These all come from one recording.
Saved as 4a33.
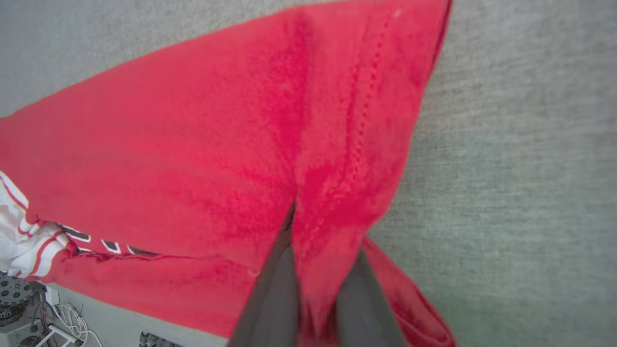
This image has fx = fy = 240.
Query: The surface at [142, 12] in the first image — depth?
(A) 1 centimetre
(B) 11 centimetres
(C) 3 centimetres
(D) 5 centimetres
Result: B
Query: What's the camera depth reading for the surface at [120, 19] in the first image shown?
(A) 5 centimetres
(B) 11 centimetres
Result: B
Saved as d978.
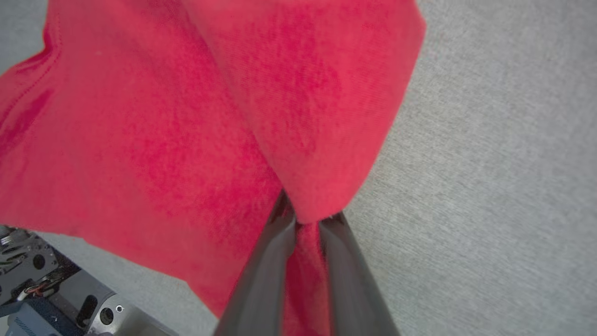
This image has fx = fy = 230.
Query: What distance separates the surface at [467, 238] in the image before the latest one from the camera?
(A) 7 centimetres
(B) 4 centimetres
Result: A
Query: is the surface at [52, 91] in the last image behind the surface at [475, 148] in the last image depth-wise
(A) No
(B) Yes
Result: B
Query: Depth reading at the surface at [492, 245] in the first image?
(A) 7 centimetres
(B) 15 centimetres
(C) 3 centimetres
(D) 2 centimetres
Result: A
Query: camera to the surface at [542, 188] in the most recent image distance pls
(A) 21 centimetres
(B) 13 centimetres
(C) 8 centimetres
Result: B
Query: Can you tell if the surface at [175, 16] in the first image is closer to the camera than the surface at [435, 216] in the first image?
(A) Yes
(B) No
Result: B
